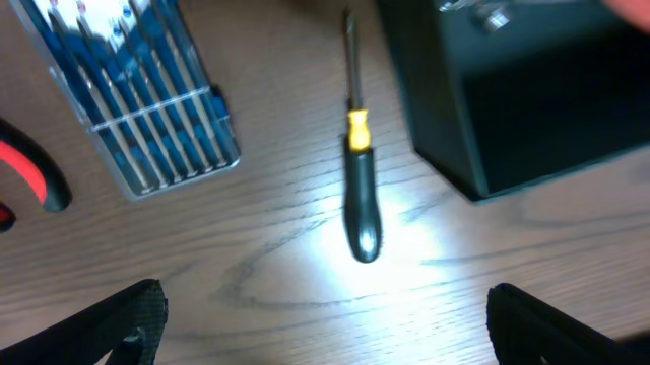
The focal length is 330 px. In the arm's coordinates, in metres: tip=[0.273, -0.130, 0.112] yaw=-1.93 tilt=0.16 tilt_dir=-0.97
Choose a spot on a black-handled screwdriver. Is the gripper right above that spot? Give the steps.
Black-handled screwdriver: at (358, 188)
Going straight down, the gripper lands at: (308, 175)
Gap right in the picture ≈ 0.030 m
Gap up in the picture ≈ -0.005 m
Picture right, in the arm's axes = (cos(yaw), sin(yaw)) = (cos(-1.93), sin(-1.93)) = (-0.352, -0.936)
Picture up, in the arm's axes = (-sin(yaw), cos(yaw)) = (0.936, -0.352)
Move = gap right · picture right + gap up · picture up = 0.030 · (-0.352, -0.936) + (-0.005) · (0.936, -0.352) = (-0.015, -0.026) m
Goal = tip + move = (0.273, -0.130) + (-0.015, -0.026) = (0.258, -0.156) m
Length of the move = √((-0.015)² + (-0.026)²) = 0.030 m
Lined up (within 0.02 m)? 0.030 ≥ 0.02, so no
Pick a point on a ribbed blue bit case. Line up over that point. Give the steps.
Ribbed blue bit case: at (152, 101)
Going straight down, the gripper lands at: (308, 175)
Gap right in the picture ≈ -0.086 m
Gap up in the picture ≈ 0.046 m
Picture right, in the arm's axes = (cos(yaw), sin(yaw)) = (cos(-1.93), sin(-1.93)) = (-0.352, -0.936)
Picture up, in the arm's axes = (-sin(yaw), cos(yaw)) = (0.936, -0.352)
Move = gap right · picture right + gap up · picture up = -0.086 · (-0.352, -0.936) + 0.046 · (0.936, -0.352) = (0.073, 0.064) m
Goal = tip + move = (0.273, -0.130) + (0.073, 0.064) = (0.346, -0.066) m
Length of the move = √(0.073² + 0.064²) = 0.097 m
Lined up before moving (within 0.02 m)? 0.097 ≥ 0.02, so no
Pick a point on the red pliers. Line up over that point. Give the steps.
Red pliers: at (33, 181)
Going straight down, the gripper lands at: (308, 175)
Gap right in the picture ≈ -0.160 m
Gap up in the picture ≈ 0.001 m
Picture right, in the arm's axes = (cos(yaw), sin(yaw)) = (cos(-1.93), sin(-1.93)) = (-0.352, -0.936)
Picture up, in the arm's axes = (-sin(yaw), cos(yaw)) = (0.936, -0.352)
Move = gap right · picture right + gap up · picture up = -0.160 · (-0.352, -0.936) + 0.001 · (0.936, -0.352) = (0.057, 0.149) m
Goal = tip + move = (0.273, -0.130) + (0.057, 0.149) = (0.330, 0.019) m
Length of the move = √(0.057² + 0.149²) = 0.160 m
Lined up before moving (within 0.02 m)? 0.160 ≥ 0.02, so no
